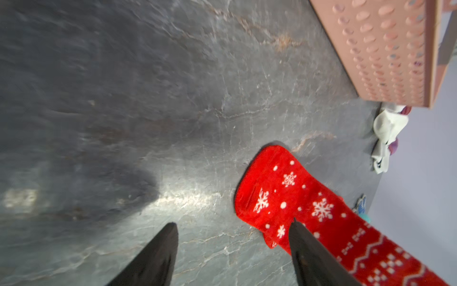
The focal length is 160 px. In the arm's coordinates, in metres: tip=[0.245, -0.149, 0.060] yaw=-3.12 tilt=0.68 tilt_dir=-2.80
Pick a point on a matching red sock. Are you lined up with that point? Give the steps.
Matching red sock: pixel (280, 194)
Where the gripper would land, going straight down: (197, 196)
Error right in the image: about 0.089 m
Error up in the image: about -0.025 m
Image right, in the arm's axes = (cos(yaw), sin(yaw)) = (cos(-3.12), sin(-3.12)) = (-1.000, -0.022)
Image up, in the arm's axes = (-sin(yaw), cos(yaw)) = (0.022, -1.000)
Move = error right * image right + error up * image up = 0.089 * (-1.000, -0.022) + (-0.025) * (0.022, -1.000) = (-0.090, 0.023) m
Target = tip + move = (0.245, -0.149) + (-0.090, 0.023) = (0.155, -0.126) m
Length of the move = sqrt((-0.090)^2 + 0.023^2) = 0.093 m
Lined up (within 0.02 m)? 0.093 >= 0.02, so no
